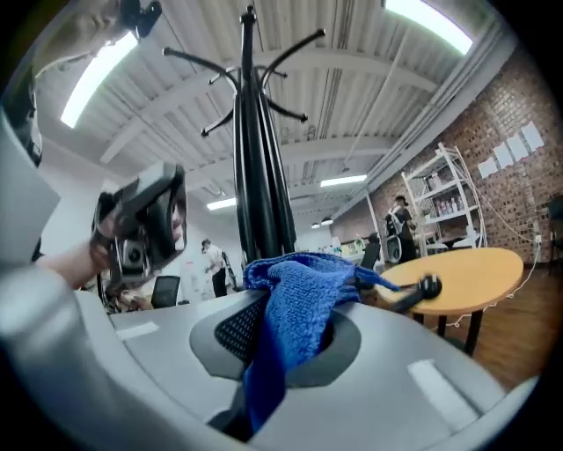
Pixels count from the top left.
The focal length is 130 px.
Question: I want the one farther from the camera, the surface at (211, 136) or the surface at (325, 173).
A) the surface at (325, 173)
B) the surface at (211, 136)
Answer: A)

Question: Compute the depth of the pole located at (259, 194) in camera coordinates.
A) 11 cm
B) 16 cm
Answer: B)

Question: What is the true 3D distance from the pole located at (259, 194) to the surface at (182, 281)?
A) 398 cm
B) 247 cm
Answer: A)

